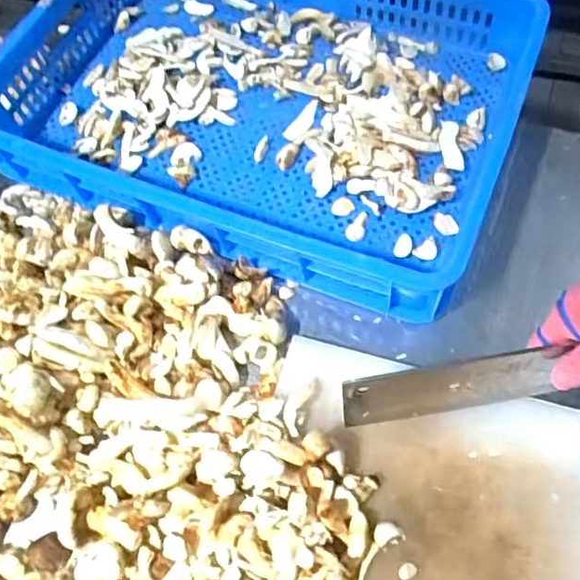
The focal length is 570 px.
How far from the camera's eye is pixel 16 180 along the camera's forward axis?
2.338 ft

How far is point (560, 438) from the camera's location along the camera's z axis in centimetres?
50.3

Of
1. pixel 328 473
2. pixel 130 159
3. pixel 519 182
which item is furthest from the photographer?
pixel 130 159

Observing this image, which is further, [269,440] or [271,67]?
[271,67]

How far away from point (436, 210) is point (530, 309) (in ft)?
0.47

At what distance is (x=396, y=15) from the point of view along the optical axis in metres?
0.73

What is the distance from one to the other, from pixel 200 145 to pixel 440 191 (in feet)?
0.97

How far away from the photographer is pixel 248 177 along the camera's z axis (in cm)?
66.7

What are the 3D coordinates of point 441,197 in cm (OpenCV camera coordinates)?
(16.5, -10.0, 60.1)

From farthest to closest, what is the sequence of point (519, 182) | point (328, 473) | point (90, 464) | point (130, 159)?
point (130, 159) > point (519, 182) > point (90, 464) > point (328, 473)

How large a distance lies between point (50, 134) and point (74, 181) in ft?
0.50

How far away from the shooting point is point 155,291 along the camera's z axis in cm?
58.4

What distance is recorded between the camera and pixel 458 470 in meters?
0.50

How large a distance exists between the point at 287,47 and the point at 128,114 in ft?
0.74

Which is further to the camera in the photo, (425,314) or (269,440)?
(425,314)

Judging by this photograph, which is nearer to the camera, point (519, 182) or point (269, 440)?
point (269, 440)

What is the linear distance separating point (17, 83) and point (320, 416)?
0.56 meters

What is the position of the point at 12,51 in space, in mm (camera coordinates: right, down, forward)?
(-343, -296, 705)

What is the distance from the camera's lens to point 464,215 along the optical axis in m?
0.60

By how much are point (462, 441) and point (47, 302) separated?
429 millimetres

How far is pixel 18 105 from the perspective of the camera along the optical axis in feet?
2.38

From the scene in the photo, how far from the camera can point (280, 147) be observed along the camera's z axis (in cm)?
67.9

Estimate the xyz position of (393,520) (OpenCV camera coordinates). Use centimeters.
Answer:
(8.8, 19.5, 49.1)
